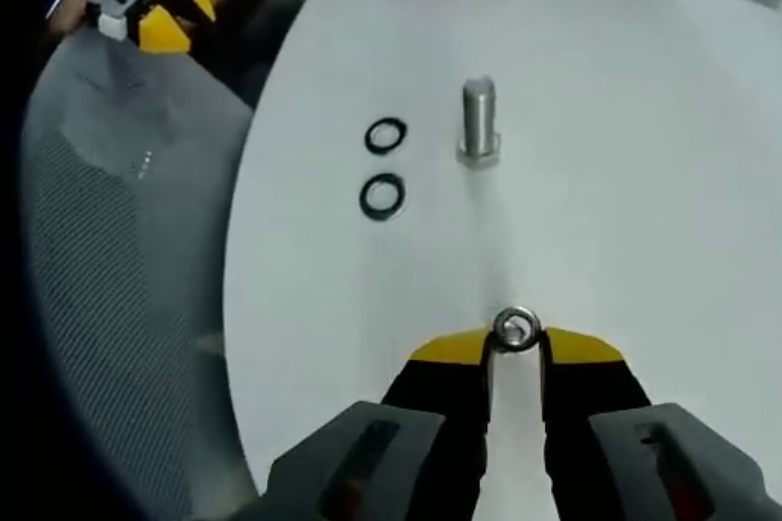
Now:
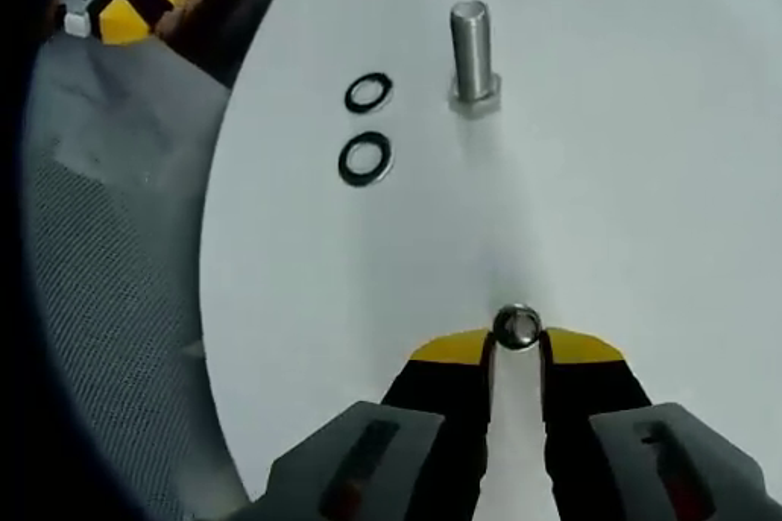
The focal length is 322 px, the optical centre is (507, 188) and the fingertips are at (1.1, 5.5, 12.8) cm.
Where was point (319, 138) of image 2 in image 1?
[339, 173]
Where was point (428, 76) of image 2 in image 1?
[439, 122]
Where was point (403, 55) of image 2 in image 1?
[416, 97]
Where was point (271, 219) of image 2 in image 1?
[295, 239]
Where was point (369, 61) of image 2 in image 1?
[385, 103]
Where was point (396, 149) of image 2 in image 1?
[410, 190]
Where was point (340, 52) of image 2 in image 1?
[359, 90]
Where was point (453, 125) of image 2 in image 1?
[459, 174]
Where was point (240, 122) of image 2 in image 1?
[264, 144]
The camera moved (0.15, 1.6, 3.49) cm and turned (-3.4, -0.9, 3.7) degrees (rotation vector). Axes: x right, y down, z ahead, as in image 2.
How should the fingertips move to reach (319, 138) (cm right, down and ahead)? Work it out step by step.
Match in image 1: (339, 173)
Lens distortion: too large to triangulate
Depth by eye ≈ 18.2 cm
Right of the camera ≈ -12.2 cm
Down from the camera ≈ -3.2 cm
Offset = (right, down, depth) - fingertips = (-12.2, -3.2, 18.2) - (1.1, 5.5, 12.8) = (-13.3, -8.7, 5.4) cm
Between the fingers? no
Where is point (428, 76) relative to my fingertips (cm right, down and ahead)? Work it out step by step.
Match in image 1: (439, 122)
Lens distortion: too large to triangulate
Depth by eye ≈ 20.3 cm
Right of the camera ≈ -5.3 cm
Down from the camera ≈ -7.5 cm
Offset = (right, down, depth) - fingertips = (-5.3, -7.5, 20.3) - (1.1, 5.5, 12.8) = (-6.4, -13.0, 7.5) cm
Between the fingers? no
